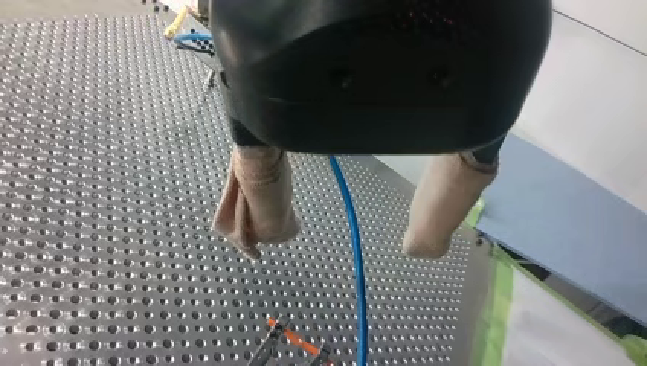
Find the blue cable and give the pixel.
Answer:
(359, 313)

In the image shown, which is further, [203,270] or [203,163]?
[203,163]

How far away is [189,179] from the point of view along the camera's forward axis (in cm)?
57.4

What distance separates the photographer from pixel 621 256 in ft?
3.169

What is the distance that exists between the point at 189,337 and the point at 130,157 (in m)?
0.246

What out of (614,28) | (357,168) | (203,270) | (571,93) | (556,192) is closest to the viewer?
(203,270)

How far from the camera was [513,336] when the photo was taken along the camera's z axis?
671 millimetres

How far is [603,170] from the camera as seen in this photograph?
4.172ft

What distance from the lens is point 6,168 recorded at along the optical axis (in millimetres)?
450

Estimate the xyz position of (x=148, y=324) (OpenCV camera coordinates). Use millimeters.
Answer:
(-156, 110, 403)

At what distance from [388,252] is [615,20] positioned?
93.3 cm

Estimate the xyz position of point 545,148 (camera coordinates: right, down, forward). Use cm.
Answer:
(61.1, -13.7, 131.2)

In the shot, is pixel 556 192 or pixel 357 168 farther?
pixel 556 192

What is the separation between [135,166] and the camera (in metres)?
0.541

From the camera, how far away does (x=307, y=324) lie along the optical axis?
0.492 meters

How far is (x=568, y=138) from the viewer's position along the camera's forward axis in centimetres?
128.0

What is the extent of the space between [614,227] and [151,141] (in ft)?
3.237

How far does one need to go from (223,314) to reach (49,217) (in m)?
0.186
